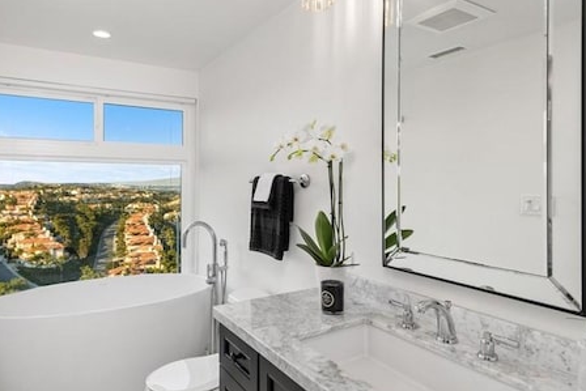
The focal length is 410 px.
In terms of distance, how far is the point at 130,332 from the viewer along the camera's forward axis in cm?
250

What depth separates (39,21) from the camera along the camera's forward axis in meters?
2.43

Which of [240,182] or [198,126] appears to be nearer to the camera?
[240,182]

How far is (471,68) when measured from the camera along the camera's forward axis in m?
1.36

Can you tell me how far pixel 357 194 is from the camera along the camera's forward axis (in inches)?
72.0

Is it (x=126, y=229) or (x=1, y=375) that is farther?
(x=126, y=229)

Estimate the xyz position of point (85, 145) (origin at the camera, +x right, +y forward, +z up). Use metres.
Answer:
(-1.72, 3.26, 0.41)

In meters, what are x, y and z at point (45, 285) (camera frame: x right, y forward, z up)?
(-1.94, 3.11, -0.70)

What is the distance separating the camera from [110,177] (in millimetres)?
3406

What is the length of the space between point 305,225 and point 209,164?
1491mm

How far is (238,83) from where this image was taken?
290cm

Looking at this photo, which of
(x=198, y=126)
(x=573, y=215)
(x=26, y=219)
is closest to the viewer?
(x=573, y=215)

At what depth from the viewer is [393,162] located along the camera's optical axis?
5.33 feet

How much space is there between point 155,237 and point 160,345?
1.22 m

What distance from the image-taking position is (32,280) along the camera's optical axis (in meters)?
3.10

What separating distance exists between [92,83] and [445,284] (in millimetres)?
3000

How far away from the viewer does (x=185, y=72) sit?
11.7ft

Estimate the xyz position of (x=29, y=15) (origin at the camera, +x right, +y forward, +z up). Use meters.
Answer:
(-1.60, 2.34, 1.10)

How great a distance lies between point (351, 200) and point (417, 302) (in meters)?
0.54

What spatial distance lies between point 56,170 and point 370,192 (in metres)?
2.66

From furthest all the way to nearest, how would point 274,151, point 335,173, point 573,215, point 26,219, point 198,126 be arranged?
point 198,126
point 26,219
point 274,151
point 335,173
point 573,215

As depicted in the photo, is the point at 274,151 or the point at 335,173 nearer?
the point at 335,173

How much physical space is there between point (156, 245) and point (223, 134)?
1239 mm
